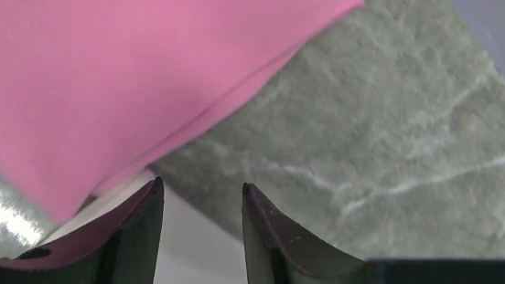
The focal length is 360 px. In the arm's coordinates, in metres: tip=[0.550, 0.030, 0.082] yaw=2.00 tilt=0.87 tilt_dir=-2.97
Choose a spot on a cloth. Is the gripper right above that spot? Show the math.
Cloth: pixel (88, 48)
Spot straight below the gripper: (175, 172)
Offset right in the picture: about -0.047 m
Offset up in the picture: about 0.062 m
Picture right, in the arm's axes = (cos(yaw), sin(yaw)) = (cos(2.00), sin(2.00)) = (-0.416, 0.909)
Picture up, in the arm's axes = (-sin(yaw), cos(yaw)) = (-0.909, -0.416)
Move = offset right * picture right + offset up * picture up = -0.047 * (-0.416, 0.909) + 0.062 * (-0.909, -0.416) = (-0.037, -0.069) m
New position = tip + move = (0.550, 0.030) + (-0.037, -0.069) = (0.513, -0.039) m
Distance to move = sqrt((-0.037)^2 + (-0.069)^2) = 0.078 m
Lined up (within 0.02 m)? 0.078 >= 0.02, so no
